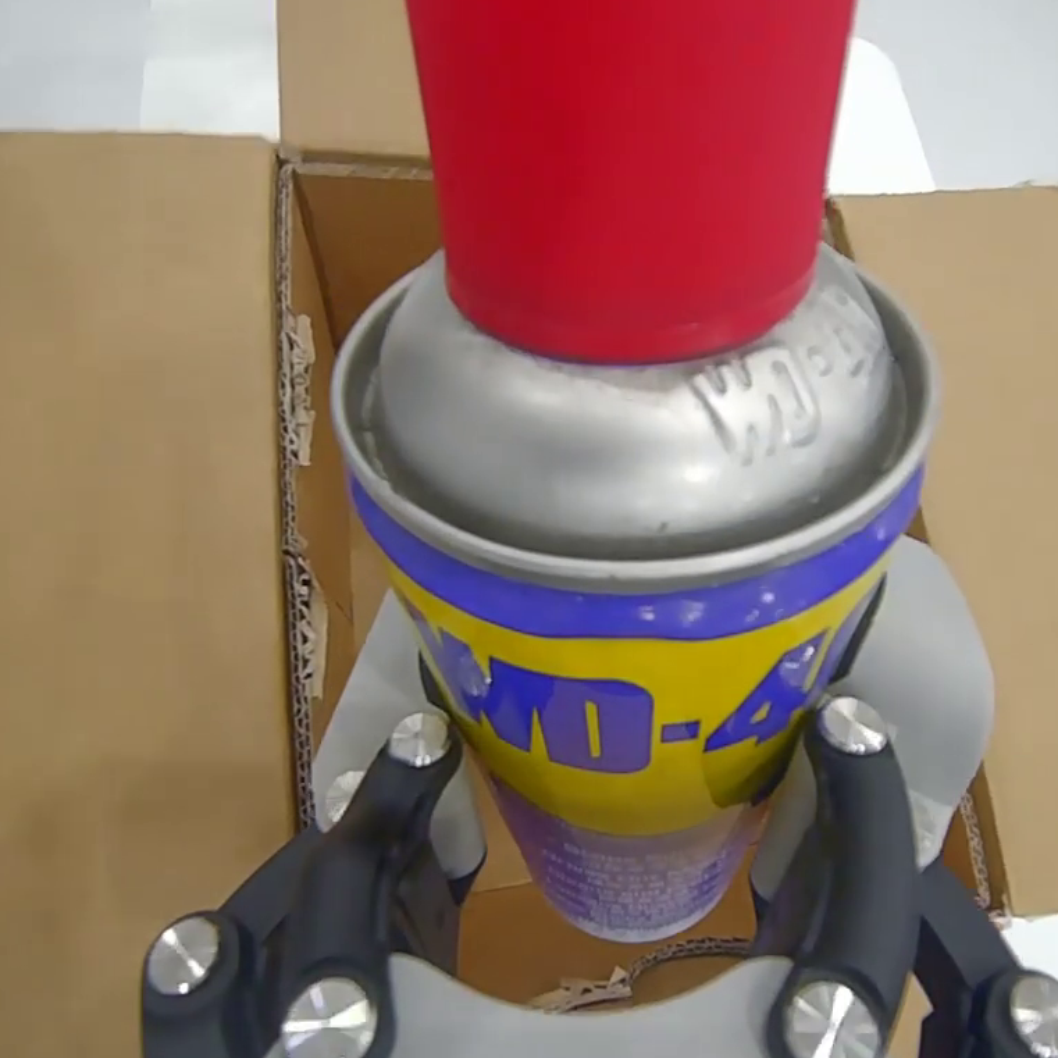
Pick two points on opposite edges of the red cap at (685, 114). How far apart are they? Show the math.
True span ≈ 3.4 cm
Edge pixels: (426, 114), (833, 114)
Span in pixels = 833 - 426 = 407 px
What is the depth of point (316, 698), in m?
0.203
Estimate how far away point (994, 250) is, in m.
0.288
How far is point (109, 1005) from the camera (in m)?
0.168
